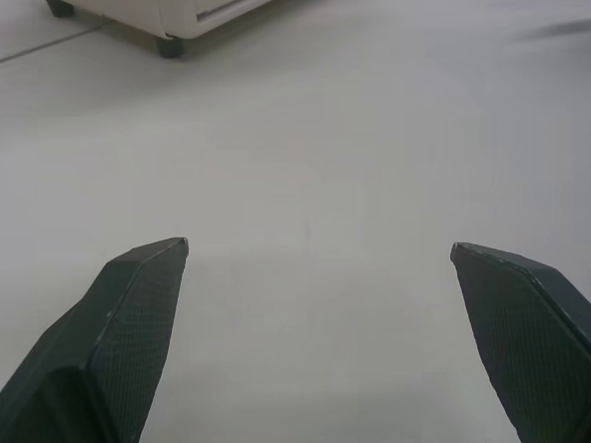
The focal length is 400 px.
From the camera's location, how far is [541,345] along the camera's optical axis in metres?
0.066

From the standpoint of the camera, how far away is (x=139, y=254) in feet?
0.264

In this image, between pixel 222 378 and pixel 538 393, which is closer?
pixel 538 393

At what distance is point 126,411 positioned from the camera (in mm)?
64

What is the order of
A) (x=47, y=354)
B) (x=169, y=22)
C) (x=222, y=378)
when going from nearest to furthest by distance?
(x=47, y=354)
(x=222, y=378)
(x=169, y=22)

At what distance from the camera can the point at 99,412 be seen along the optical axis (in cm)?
5.9

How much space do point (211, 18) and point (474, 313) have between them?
24.1 centimetres

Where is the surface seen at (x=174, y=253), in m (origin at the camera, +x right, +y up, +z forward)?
(-0.028, -0.008, 0.091)

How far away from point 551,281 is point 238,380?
80mm

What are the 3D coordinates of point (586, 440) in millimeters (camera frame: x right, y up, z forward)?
(43, -33, 57)

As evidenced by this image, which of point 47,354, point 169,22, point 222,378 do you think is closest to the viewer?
point 47,354

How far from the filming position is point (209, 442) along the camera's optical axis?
93 millimetres

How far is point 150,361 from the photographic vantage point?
7.3 cm

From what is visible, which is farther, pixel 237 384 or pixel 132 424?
pixel 237 384

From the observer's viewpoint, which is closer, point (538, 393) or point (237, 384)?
point (538, 393)

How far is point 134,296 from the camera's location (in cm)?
6.9

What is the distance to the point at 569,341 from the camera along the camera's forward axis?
2.40 inches

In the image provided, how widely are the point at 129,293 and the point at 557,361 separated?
7.2 cm

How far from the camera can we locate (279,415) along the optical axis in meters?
0.104

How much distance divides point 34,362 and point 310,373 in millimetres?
76

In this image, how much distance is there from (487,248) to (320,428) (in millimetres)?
63

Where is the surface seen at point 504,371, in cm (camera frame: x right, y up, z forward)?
(4.0, -2.9, 7.5)
